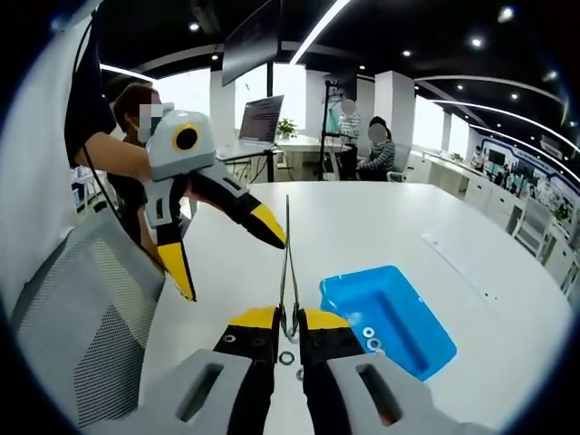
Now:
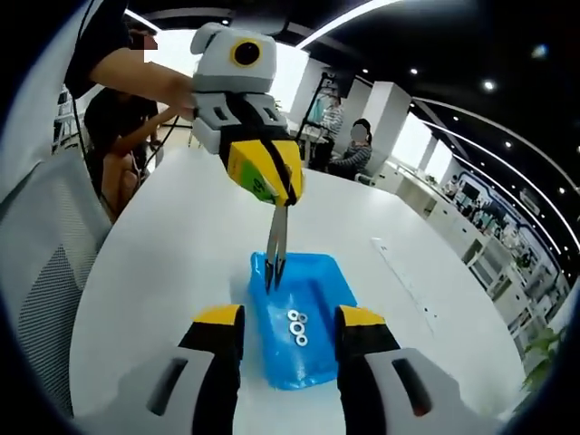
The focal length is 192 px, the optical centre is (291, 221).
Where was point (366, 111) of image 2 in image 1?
[377, 108]
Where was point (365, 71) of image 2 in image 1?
[362, 67]
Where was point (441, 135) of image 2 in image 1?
[453, 109]
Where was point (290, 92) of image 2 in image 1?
[300, 110]
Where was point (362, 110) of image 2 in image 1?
[373, 107]
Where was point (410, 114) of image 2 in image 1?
[417, 97]
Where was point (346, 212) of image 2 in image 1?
[392, 216]
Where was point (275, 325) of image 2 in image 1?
hidden
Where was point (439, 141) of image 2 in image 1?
[453, 116]
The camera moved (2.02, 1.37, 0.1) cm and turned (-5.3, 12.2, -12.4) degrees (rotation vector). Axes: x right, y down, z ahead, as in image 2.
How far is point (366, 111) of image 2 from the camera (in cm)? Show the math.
In image 1: (377, 108)
Lens distortion: too large to triangulate
Depth by eye ≈ 362.7 cm
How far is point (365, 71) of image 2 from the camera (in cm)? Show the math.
In image 1: (362, 67)
Lens distortion: too large to triangulate
Depth by eye ≈ 309.8 cm
